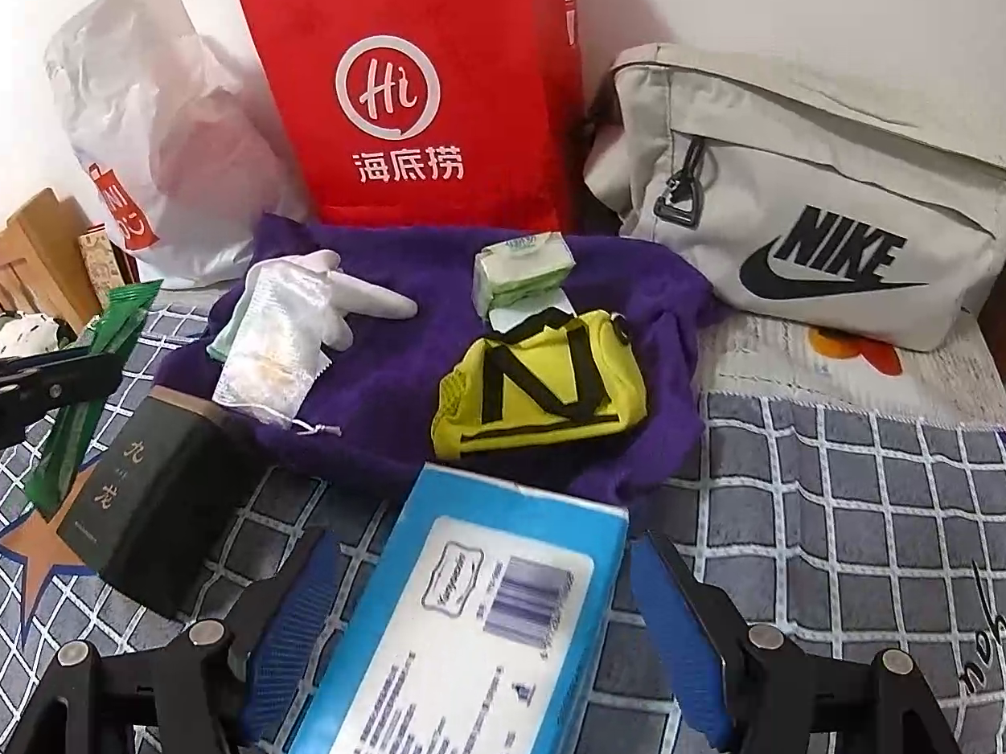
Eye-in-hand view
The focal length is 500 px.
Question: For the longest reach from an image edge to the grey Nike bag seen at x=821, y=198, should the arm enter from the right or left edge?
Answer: left

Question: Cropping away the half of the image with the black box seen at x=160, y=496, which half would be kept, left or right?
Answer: right

